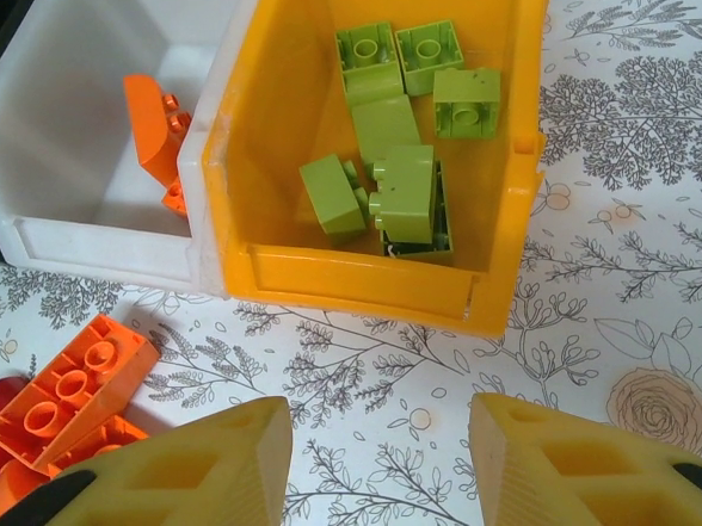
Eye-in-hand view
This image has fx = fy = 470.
Comparing the orange-yellow bin at pixel (284, 115) and the white bin at pixel (75, 206), the object at the smaller distance from the gripper's fingertips is the orange-yellow bin.
In image terms, the vertical direction the white bin at pixel (75, 206) must move to reach the orange lego at pixel (88, 383) is down.
For the orange-yellow bin at pixel (284, 115) to get to the orange lego at pixel (88, 383), it must be dragged across the image to the left.
